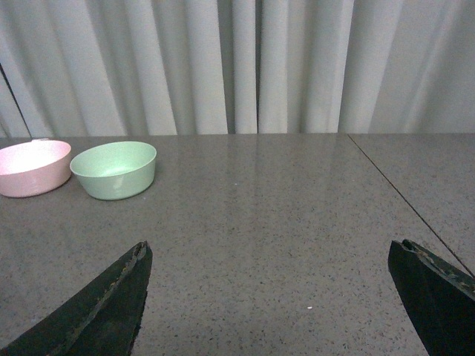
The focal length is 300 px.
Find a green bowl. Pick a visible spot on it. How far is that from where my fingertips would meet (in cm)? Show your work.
Where the fingertips would meet: at (261, 247), depth: about 10.0 cm
Green bowl: at (105, 163), depth: about 47.0 cm
Ahead = object depth - fingertip depth = 47.0 - 10.0 = 37.0 cm
Right of the fingertips: about -22.0 cm
Down from the fingertips: about -5.1 cm
Distance = sqrt(ahead^2 + right^2 + down^2) = sqrt(37.0^2 + (-22.0)^2 + (-5.1)^2) = 43.3 cm
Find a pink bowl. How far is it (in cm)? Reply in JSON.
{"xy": [35, 170], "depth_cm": 39.5}
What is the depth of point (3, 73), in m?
0.577
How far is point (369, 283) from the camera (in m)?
0.279
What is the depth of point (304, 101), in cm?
63.5
